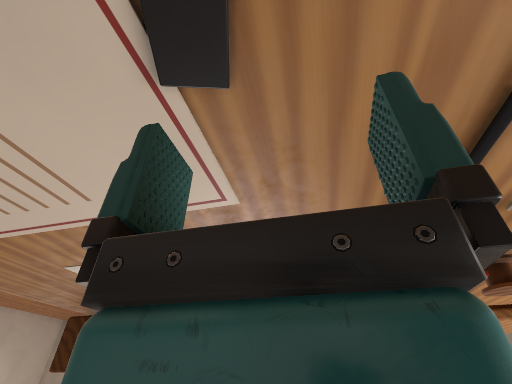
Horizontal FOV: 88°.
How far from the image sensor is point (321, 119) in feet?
1.03

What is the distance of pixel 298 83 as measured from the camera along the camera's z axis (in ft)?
0.90

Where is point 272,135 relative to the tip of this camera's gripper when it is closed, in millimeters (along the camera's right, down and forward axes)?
(15, -43, 205)

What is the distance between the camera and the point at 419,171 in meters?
0.08

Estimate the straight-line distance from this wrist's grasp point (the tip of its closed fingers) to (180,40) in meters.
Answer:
0.16

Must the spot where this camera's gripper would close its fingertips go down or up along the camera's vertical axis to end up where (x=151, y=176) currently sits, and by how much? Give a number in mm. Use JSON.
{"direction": "down", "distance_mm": 22}

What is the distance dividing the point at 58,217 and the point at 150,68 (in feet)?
1.28

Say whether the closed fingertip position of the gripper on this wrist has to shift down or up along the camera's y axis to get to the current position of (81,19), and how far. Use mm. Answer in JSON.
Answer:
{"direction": "up", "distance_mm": 117}

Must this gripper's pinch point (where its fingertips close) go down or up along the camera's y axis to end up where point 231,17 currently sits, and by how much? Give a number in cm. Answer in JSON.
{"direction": "up", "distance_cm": 12.0}

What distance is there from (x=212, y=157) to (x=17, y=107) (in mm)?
222

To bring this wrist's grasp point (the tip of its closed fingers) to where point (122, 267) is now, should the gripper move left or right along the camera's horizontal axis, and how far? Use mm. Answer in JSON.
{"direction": "left", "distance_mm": 42}

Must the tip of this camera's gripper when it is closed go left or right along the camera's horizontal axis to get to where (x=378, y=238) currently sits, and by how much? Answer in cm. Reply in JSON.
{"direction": "right", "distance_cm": 2.2}

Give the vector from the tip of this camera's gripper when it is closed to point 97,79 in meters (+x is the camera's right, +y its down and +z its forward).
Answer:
(-0.166, -0.085, 0.139)

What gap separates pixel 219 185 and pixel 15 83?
25.7 cm

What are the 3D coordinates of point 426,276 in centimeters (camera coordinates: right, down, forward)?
(3.5, 1.7, 5.3)

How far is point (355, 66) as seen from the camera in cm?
26.0

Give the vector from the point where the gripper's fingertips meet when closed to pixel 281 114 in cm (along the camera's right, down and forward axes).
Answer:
(2.4, -6.1, 17.9)

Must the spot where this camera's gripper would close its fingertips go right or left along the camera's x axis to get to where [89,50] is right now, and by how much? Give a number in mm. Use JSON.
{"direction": "left", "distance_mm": 159}

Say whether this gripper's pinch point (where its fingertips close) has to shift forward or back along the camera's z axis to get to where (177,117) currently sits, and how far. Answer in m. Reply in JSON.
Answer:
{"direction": "forward", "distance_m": 0.178}

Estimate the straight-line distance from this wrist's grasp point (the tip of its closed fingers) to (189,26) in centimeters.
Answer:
15.7
